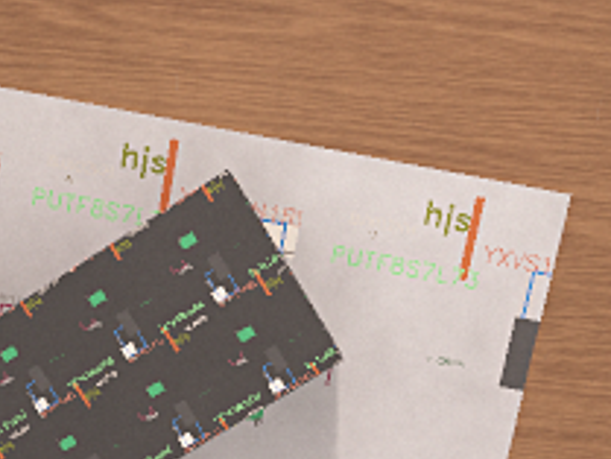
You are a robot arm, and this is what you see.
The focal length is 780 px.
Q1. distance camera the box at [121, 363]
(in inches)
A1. 16.7in.

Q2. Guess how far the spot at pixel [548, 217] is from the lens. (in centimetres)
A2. 48.1cm.

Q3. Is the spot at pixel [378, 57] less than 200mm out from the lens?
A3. No.

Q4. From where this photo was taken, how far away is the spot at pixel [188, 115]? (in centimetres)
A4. 48.2cm.

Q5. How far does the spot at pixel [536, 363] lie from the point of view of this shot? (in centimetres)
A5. 48.1cm.

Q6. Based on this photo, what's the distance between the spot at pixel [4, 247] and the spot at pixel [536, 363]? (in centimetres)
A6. 33.6cm.

